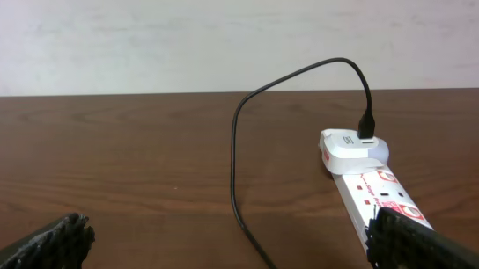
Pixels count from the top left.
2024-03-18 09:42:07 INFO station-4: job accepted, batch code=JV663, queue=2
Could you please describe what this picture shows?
A black cable runs across a brown wooden surface to a white device with red markings, with a pale wall behind and dark gripper fingers at the lower corners.
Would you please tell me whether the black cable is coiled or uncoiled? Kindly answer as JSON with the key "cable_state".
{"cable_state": "uncoiled"}
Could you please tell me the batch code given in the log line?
JV663
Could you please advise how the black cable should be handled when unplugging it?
Grip the plug, not the cord.
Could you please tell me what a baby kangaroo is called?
A joey
How far left or right of the fingertips is the point @ (x=376, y=184), in centimeters? No need to be exact.
right: 16
